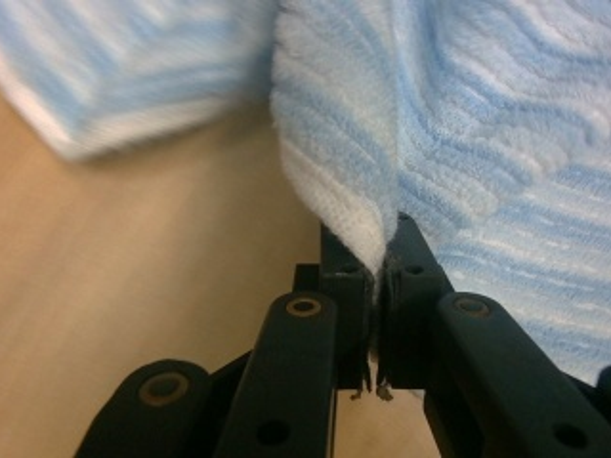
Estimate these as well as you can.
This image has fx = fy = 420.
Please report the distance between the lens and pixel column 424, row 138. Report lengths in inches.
Pixel column 424, row 138 sits 5.4 in from the camera.
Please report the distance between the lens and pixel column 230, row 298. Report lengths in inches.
Pixel column 230, row 298 sits 5.7 in from the camera.
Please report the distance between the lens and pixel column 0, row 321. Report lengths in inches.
Pixel column 0, row 321 sits 5.8 in from the camera.
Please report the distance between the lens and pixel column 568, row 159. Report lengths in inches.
Pixel column 568, row 159 sits 5.5 in from the camera.
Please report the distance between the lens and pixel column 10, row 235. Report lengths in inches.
Pixel column 10, row 235 sits 5.9 in from the camera.
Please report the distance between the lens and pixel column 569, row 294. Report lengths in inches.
Pixel column 569, row 294 sits 5.7 in from the camera.
